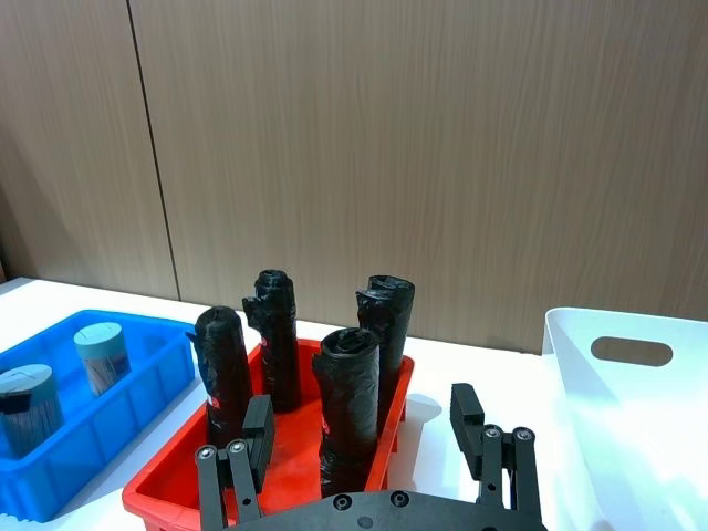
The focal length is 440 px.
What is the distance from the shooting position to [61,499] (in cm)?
38.1

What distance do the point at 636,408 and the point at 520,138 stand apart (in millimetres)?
325

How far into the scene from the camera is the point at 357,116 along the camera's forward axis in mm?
556

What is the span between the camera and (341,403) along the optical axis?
318mm

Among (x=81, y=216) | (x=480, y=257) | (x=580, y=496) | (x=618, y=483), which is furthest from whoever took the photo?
(x=81, y=216)

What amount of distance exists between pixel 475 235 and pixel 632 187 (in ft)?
0.590

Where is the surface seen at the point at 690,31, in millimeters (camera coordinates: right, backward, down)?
(328, -419, -227)

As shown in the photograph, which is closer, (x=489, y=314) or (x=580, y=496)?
(x=580, y=496)

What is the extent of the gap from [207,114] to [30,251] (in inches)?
19.86

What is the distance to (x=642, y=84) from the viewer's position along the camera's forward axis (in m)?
0.446

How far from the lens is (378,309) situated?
40.8 cm

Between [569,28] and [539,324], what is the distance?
351 millimetres

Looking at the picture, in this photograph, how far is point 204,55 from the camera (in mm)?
593

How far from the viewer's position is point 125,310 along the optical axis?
0.737 metres

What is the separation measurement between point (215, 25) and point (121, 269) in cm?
45.1

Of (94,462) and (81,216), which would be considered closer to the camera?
(94,462)

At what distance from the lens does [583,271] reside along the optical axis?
53.3 centimetres

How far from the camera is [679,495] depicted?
15.00 inches

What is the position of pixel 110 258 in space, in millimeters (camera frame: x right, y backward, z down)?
(-436, -780, -14)

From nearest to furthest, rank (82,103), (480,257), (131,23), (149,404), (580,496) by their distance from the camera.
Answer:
(580,496) → (149,404) → (480,257) → (131,23) → (82,103)

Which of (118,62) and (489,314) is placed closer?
(489,314)

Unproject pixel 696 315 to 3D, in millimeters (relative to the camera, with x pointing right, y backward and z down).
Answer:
(406, -509, 59)

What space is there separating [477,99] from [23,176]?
779 mm
